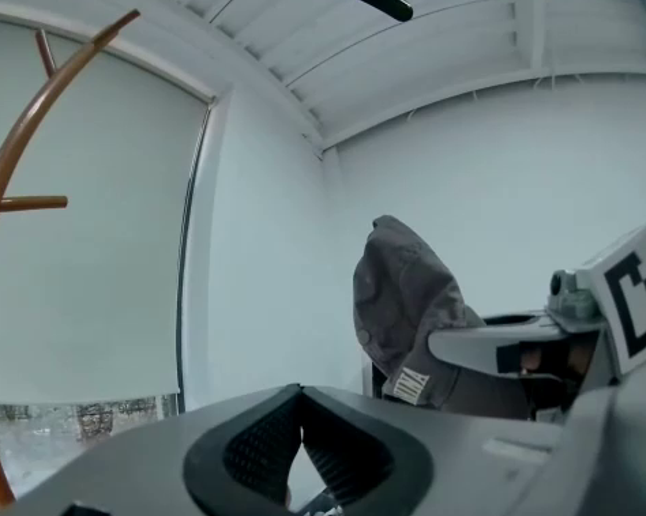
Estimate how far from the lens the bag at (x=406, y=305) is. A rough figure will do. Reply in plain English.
The bag at (x=406, y=305) appears at a camera distance of 20 centimetres.
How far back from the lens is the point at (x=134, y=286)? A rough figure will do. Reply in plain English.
From the lens, the point at (x=134, y=286) is about 58 centimetres away.
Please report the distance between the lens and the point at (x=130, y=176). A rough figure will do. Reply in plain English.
In this image, the depth of the point at (x=130, y=176) is roughly 63 centimetres.
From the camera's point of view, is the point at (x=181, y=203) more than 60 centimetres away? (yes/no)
yes
